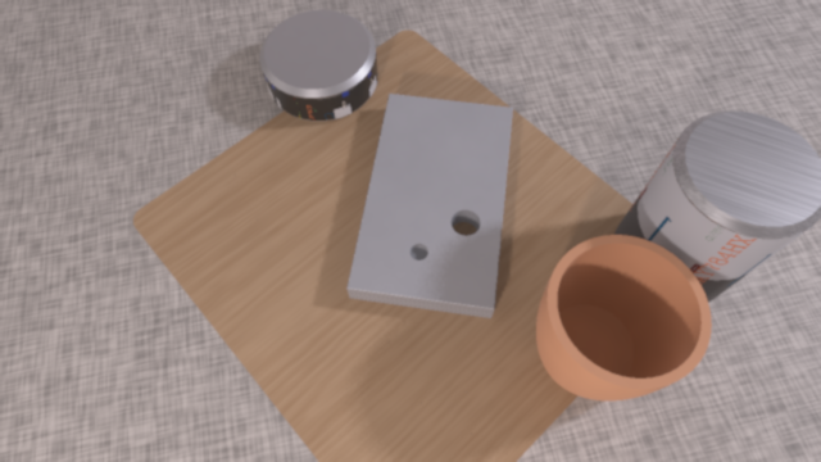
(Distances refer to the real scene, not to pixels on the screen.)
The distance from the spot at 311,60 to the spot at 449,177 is 13.3 centimetres.
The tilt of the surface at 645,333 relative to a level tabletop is 78°.
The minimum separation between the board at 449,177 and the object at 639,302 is 2.6 centimetres.
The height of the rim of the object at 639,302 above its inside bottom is 7.2 centimetres.
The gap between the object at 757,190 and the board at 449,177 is 7.4 centimetres.
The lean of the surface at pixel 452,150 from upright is 90°.
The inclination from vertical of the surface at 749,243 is 1°.
